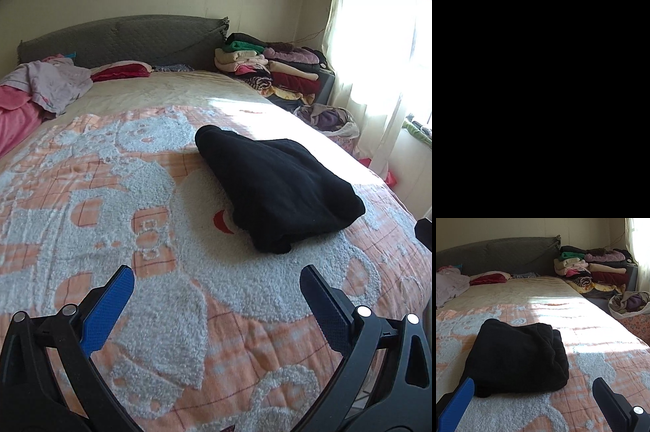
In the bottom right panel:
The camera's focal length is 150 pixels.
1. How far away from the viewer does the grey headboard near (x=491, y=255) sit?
approx. 1893 mm
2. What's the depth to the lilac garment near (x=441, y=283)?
approx. 954 mm
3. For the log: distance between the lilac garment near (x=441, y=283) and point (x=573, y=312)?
approx. 1037 mm
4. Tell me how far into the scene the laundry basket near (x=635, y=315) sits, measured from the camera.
approx. 1217 mm
